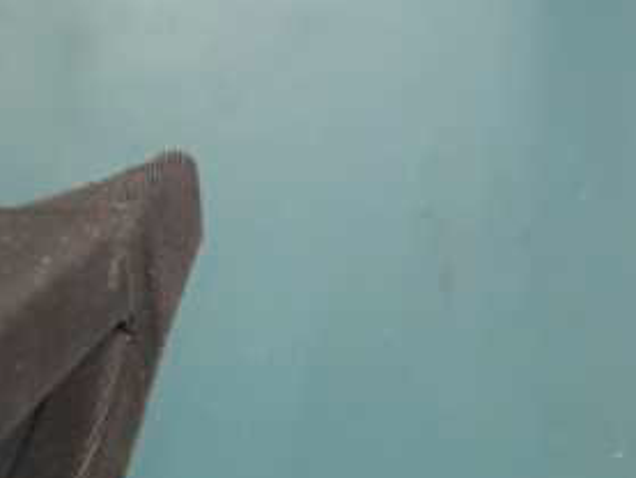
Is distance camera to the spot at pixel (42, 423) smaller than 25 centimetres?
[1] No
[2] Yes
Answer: 2
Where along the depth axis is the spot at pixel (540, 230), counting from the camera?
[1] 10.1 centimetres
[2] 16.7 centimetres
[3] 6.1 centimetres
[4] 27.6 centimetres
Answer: 4
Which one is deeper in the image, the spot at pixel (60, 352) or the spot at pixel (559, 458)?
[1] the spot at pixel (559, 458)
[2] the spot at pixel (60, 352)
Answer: 1
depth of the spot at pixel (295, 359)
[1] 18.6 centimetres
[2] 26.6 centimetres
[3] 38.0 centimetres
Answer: 2
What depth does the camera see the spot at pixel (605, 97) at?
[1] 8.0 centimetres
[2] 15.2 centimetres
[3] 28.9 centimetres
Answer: 3
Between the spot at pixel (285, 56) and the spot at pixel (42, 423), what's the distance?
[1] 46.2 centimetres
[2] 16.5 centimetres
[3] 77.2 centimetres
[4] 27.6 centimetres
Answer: 2
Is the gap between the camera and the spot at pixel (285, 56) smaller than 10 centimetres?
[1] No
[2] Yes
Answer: 1
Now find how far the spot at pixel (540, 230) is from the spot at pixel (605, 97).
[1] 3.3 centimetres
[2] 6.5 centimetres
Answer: 1
